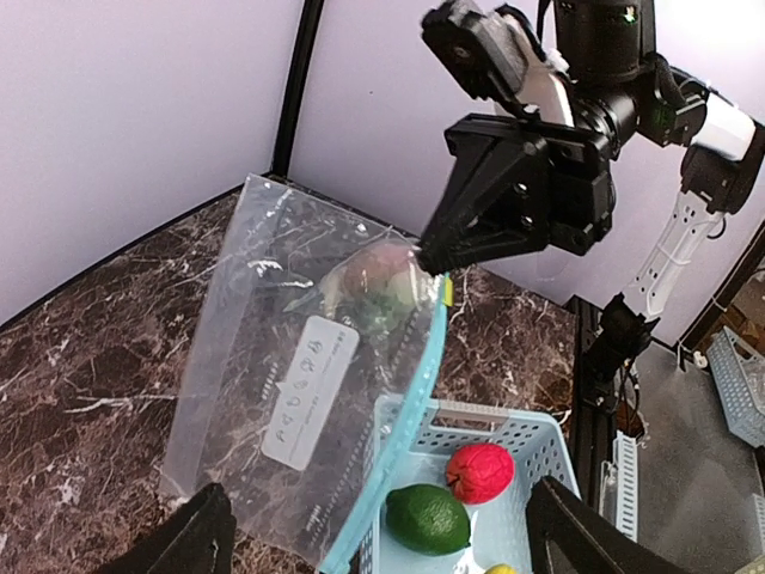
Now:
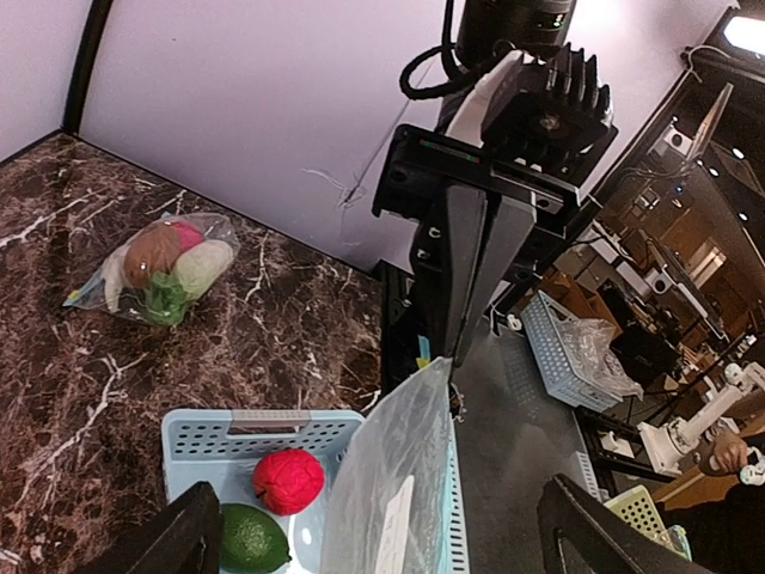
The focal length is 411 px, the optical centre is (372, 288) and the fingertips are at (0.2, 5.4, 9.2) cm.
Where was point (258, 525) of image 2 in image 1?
[448, 504]
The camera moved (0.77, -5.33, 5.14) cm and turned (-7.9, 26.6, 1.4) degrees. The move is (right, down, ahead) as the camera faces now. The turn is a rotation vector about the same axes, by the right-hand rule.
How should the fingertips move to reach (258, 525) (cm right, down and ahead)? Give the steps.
In image 1: (448, 504)
Lens distortion: too large to triangulate
Estimated depth ≈ 29.7 cm
Right of the camera ≈ -9.6 cm
Down from the camera ≈ 19.9 cm
From the fingertips = (right, down, depth) - fingertips = (-9.6, 19.9, 29.7) - (0.2, 5.4, 9.2) = (-9.8, 14.5, 20.5) cm
If I closed now, would that point be between the fingertips? no
